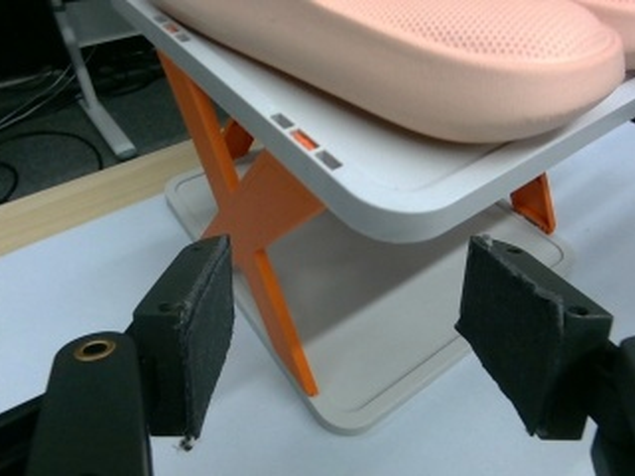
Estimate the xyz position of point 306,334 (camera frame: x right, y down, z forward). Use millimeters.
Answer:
(-7, 62, 279)

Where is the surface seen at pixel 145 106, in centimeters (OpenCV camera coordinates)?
(-69.4, -53.3, 172.6)

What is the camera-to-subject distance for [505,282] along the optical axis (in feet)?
0.278

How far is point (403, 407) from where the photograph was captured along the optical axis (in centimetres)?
25.9

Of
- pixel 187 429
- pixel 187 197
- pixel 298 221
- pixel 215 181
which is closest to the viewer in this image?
pixel 187 429

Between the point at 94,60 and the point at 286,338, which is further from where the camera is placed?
the point at 94,60

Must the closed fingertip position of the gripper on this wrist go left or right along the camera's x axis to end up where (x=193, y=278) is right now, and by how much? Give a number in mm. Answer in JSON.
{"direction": "left", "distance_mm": 31}

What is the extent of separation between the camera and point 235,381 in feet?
0.865

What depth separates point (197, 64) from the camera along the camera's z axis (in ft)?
0.590

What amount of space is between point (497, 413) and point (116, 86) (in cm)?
198.2

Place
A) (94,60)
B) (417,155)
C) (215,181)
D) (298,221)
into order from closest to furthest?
(417,155) < (298,221) < (215,181) < (94,60)

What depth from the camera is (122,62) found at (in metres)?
1.957

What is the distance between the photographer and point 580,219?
0.382 m

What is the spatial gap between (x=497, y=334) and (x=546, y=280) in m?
0.015

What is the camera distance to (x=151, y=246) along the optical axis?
1.100 feet

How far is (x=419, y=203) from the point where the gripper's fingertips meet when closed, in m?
0.029

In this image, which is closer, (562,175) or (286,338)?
(286,338)

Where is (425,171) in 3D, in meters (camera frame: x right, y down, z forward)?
(0.033, -0.021, 0.134)

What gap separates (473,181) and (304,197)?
0.061 metres

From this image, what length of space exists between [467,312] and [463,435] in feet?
0.613

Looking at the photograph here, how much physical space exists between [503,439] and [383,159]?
0.200m

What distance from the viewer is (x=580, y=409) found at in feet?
0.241

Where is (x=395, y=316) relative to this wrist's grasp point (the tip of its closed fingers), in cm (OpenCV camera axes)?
(4.5, 4.6, 18.0)

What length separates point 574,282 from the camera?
33.2 centimetres

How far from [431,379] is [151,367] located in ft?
0.754

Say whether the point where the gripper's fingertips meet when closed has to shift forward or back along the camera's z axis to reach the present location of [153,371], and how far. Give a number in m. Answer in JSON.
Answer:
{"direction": "back", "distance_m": 0.044}

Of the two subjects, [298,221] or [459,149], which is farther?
[298,221]
